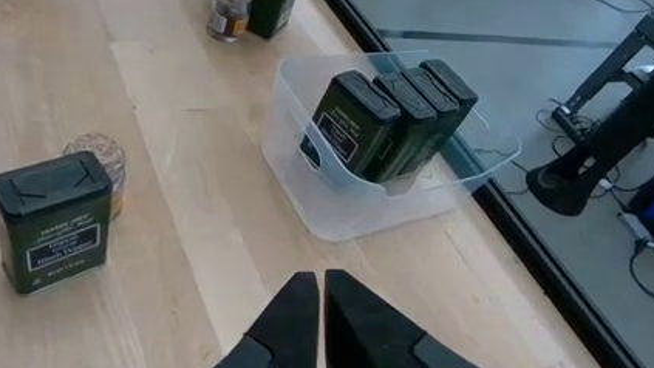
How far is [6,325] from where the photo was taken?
0.268m

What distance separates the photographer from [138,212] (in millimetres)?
354

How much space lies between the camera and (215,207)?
38.5cm

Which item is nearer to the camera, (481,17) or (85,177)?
(85,177)

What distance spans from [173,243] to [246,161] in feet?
0.363

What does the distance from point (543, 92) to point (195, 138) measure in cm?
271.3

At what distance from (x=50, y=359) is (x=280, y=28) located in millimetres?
434

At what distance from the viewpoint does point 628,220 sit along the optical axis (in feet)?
7.674

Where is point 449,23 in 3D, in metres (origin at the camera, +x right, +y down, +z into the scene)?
(0.673, -0.898, 2.940)

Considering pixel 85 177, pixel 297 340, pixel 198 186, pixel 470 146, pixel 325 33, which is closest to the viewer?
pixel 297 340

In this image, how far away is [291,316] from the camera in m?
0.079

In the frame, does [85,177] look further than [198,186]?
No

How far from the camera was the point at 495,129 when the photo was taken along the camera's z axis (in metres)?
0.470

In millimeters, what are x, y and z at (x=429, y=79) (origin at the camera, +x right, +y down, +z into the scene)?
(90, -94, 472)

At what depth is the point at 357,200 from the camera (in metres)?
0.374

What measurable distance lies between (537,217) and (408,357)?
2201mm

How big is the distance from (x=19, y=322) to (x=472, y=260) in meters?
0.361

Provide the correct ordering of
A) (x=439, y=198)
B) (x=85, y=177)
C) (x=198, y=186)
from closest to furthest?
(x=85, y=177)
(x=198, y=186)
(x=439, y=198)

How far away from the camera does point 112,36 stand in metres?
0.471

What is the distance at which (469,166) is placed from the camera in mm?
501

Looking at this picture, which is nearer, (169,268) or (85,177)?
(85,177)

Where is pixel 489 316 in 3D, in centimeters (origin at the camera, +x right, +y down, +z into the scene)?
(13.1, 10.9, 42.4)

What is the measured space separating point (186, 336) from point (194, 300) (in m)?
0.026
